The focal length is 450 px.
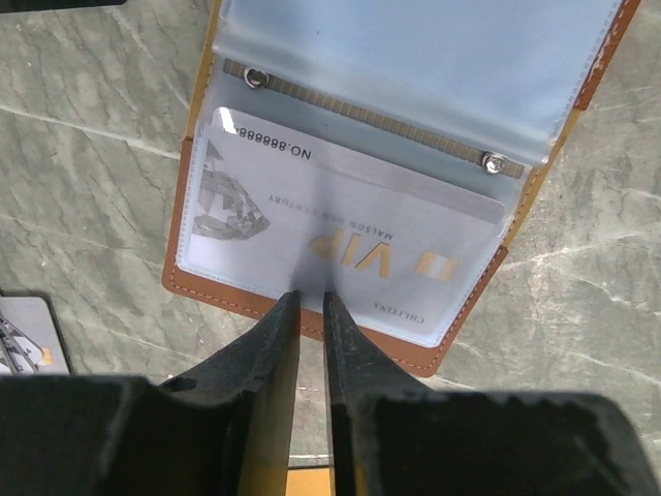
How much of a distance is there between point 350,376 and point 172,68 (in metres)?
0.108

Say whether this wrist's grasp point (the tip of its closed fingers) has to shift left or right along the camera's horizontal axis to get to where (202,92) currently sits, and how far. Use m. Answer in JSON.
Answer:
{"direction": "left", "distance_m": 0.030}

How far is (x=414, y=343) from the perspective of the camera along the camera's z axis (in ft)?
0.502

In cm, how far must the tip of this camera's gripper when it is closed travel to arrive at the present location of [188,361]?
6.2

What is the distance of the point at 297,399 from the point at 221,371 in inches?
4.04

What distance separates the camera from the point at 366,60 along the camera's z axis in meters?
0.114

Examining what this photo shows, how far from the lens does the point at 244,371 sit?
3.23 inches

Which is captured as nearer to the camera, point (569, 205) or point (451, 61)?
point (451, 61)

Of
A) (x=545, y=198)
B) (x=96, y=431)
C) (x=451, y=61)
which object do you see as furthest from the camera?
(x=545, y=198)

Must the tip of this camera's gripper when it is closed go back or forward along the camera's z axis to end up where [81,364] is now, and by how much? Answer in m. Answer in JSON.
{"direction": "forward", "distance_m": 0.032}

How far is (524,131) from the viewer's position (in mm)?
119

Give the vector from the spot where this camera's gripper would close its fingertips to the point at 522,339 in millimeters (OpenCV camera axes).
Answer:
(74, 14, 9)

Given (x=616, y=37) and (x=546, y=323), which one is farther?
(x=546, y=323)

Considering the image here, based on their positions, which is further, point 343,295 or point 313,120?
point 343,295

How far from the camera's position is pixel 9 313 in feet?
0.561

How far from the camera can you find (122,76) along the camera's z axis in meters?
0.137

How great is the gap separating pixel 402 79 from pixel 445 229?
0.044 m

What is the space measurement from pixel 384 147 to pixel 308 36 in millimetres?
34

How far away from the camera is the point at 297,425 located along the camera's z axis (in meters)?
0.182

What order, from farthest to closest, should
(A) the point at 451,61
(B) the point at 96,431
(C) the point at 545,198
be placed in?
(C) the point at 545,198
(A) the point at 451,61
(B) the point at 96,431

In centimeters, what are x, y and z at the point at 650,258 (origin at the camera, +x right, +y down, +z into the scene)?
(10.3, 0.3, 14.3)

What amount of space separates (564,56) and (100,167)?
0.143 metres

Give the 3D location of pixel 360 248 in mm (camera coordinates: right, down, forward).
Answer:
(9, 0, 136)

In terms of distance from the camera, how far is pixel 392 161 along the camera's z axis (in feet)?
0.407

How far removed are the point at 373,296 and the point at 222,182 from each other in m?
0.059

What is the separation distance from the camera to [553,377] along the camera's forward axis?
6.40 inches

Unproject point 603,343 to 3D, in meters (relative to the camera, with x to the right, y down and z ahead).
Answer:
(0.096, 0.034, 0.156)
